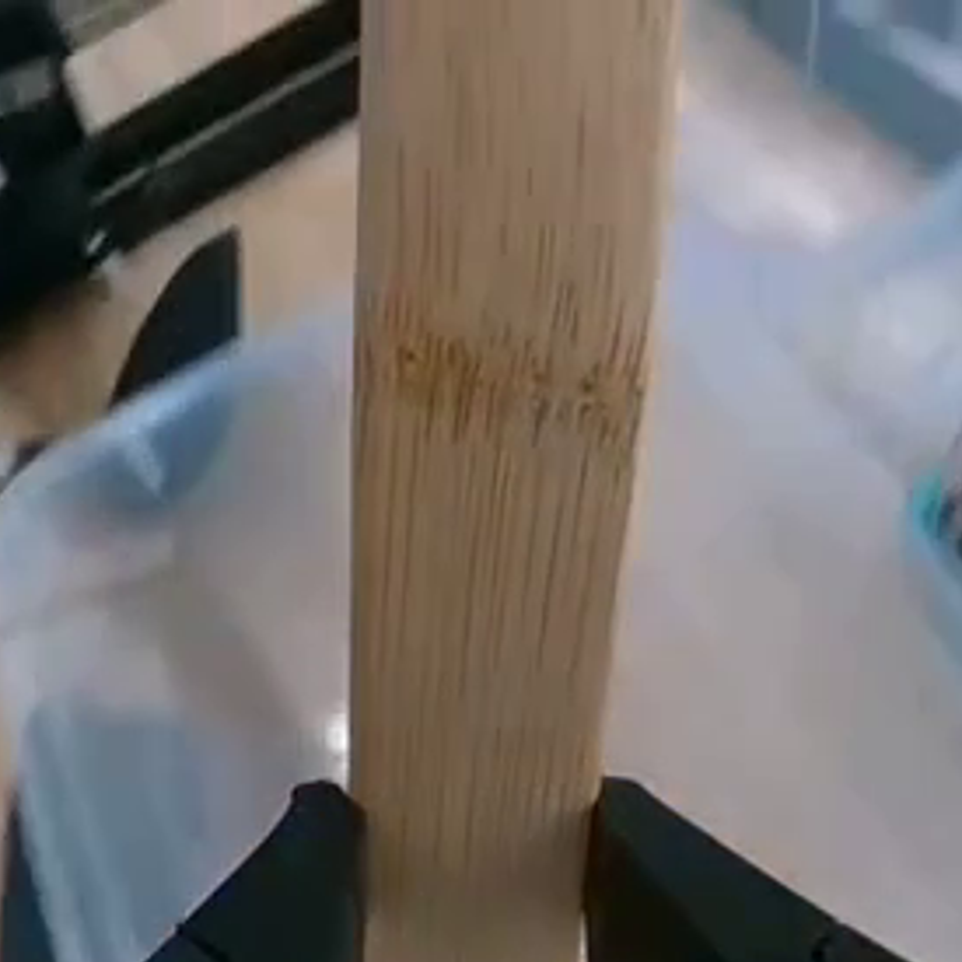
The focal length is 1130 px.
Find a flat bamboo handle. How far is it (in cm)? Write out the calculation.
Location: (508, 456)
Edge pixels: (353, 625), (612, 632)
Span in the image = √((612 - 353)² + (632 - 625)²) = 259 px
Physical span ≈ 2.2 cm
Distance from the camera = focal length · physical span / span in the image = 1130 · 2.2 / 259 = 9.6 cm
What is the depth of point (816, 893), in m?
0.337
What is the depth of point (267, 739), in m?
0.416
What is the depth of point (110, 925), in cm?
23.6
